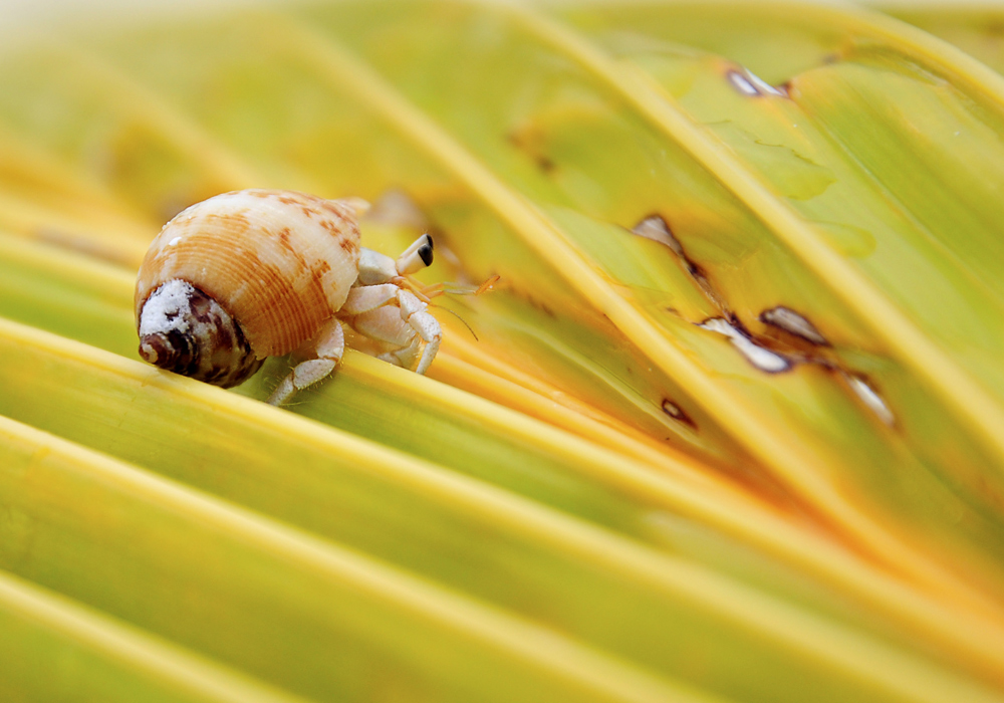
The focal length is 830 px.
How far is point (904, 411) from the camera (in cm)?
6.0
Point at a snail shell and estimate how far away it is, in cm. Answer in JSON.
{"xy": [243, 280], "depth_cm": 6.6}
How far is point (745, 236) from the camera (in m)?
0.069
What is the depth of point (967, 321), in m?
0.062
